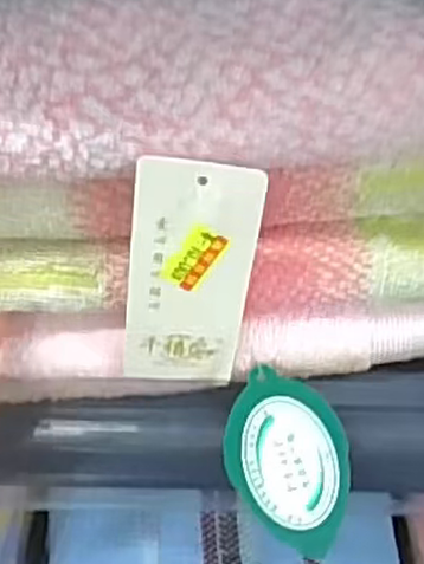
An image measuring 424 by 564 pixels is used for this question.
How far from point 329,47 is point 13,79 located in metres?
0.083

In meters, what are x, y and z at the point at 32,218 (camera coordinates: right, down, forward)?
(-0.052, -0.018, 0.253)

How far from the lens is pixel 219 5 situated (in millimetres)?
240

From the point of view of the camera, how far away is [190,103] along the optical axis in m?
0.230

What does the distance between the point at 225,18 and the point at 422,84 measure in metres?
0.055

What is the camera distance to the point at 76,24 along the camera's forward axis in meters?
0.233

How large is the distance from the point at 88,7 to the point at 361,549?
29.8 cm

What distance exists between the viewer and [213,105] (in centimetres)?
23.1

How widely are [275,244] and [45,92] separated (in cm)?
8.2

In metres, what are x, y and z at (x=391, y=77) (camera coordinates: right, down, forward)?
(0.048, -0.053, 0.235)

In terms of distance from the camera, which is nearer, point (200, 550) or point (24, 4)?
point (24, 4)

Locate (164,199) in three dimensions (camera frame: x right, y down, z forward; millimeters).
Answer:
(-13, -22, 236)

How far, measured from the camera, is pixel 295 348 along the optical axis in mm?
278

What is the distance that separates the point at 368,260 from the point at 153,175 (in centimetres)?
7.5

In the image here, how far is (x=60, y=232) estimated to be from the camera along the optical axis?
0.845 ft

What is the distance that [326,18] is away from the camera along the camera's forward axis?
23.9cm

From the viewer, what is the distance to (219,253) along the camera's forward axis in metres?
0.247

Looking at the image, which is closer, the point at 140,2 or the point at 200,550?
the point at 140,2

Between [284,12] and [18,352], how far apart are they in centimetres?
13.2
